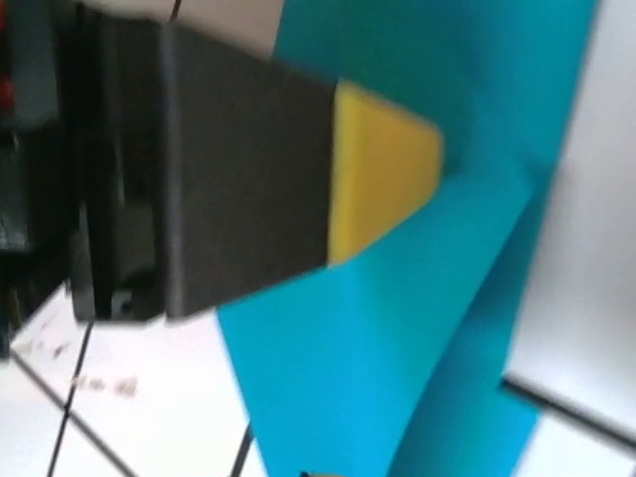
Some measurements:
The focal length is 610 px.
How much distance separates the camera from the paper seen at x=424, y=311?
157 mm.
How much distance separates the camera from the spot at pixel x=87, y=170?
120 mm.
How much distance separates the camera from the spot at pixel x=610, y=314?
135 mm.
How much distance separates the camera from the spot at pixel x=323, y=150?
117 mm.
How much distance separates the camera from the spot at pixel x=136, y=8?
252 mm.
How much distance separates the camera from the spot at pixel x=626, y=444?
130 mm.
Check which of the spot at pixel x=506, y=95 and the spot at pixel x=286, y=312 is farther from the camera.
The spot at pixel x=286, y=312.
